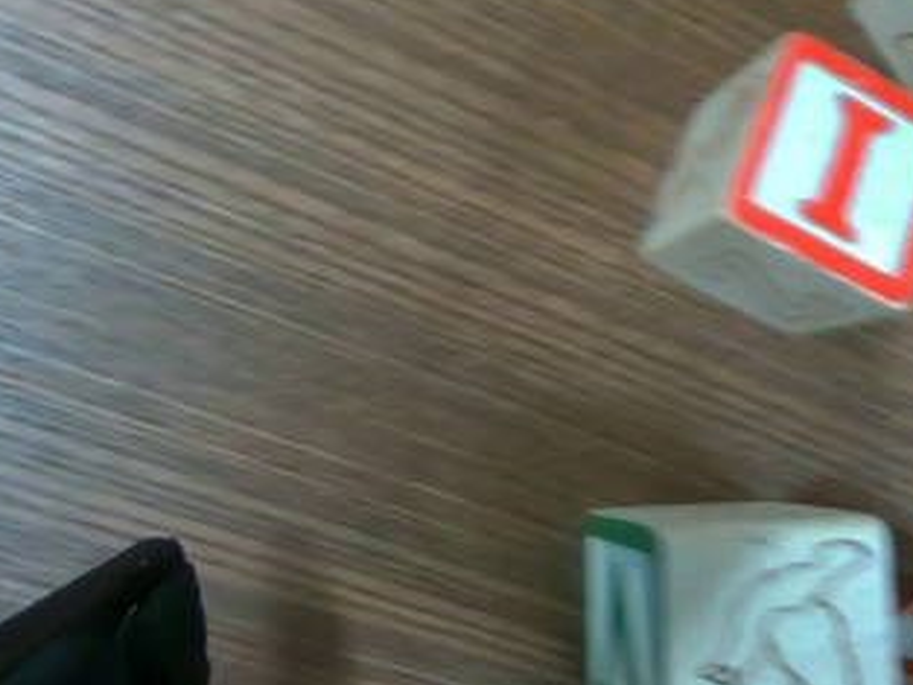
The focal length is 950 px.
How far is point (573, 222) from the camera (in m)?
0.14
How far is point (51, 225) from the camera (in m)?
0.12
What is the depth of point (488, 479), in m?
0.13
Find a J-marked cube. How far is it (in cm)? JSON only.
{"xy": [809, 179], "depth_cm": 12.3}
